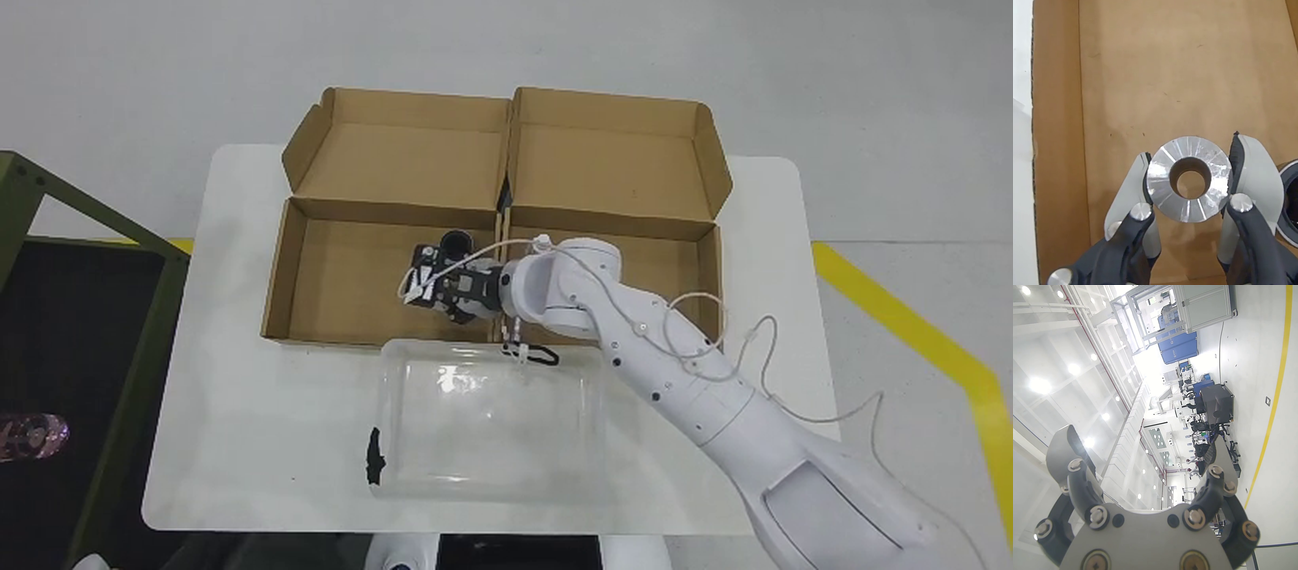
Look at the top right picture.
Is it more than 370 millimetres from the camera to the silver metal disc at column 1188, row 184?
A: No B: Yes
Answer:
A
is the camera less than 300 millimetres away from pixel column 1203, row 55
A: Yes B: No
Answer:
A
From the viewpoint of this shot, is pixel column 1095, row 78 under 100 millimetres away?
A: No B: Yes
Answer:
A
depth from camera for pixel column 1056, row 195
A: 150 millimetres B: 229 millimetres
Answer:
A
How far are pixel column 1056, row 195 and the silver metal disc at column 1188, row 184 from each other?
A: 91 millimetres B: 54 millimetres C: 32 millimetres
Answer:
A
how far is pixel column 1178, row 230 from pixel column 1084, row 89 in real life
A: 319 millimetres B: 146 millimetres C: 67 millimetres
Answer:
B
How far does the camera sit from pixel column 1084, row 89?
A: 213 millimetres B: 303 millimetres
Answer:
A
